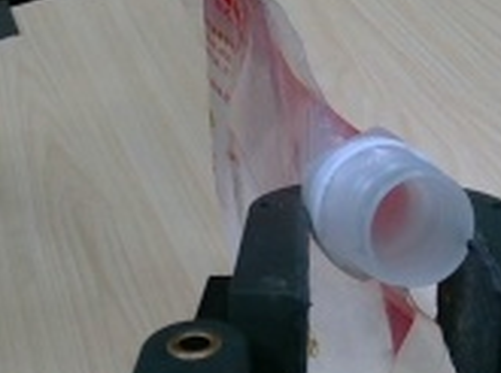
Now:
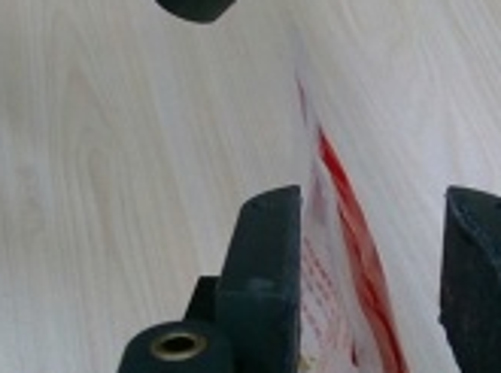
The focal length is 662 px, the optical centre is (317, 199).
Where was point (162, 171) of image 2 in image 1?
[143, 210]
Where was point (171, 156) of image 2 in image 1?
[150, 196]
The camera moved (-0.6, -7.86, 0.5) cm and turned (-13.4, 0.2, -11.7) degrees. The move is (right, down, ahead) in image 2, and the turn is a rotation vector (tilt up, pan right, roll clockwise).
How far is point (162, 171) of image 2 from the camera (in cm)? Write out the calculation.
Match in image 1: (143, 210)
Lens distortion: small
Corrected for the turn = (143, 210) rotated by (13.4, -0.2, 11.7) degrees = (153, 16)
Shift in y = 16 - 171 = -155 px
Pixels from centre = 16 - 199 = -183 px
Depth = (focal length * move down - pixels from centre * move ahead) / shift = (662 * (-7.86) - (-183) * 0.5) / (-155) = (-5203.32 - (-91.5)) / (-155) = -5111.82 / (-155) = 33.0 cm
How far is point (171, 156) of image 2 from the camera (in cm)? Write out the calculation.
Match in image 1: (150, 196)
Lens distortion: small
Corrected for the turn = (150, 196) rotated by (13.4, -0.2, 11.7) degrees = (162, 3)
Shift in y = 3 - 156 = -153 px
Pixels from centre = 3 - 199 = -196 px
Depth = (focal length * move down - pixels from centre * move ahead) / shift = (662 * (-7.86) - (-196) * 0.5) / (-153) = (-5203.32 - (-98)) / (-153) = -5105.32 / (-153) = 33.4 cm
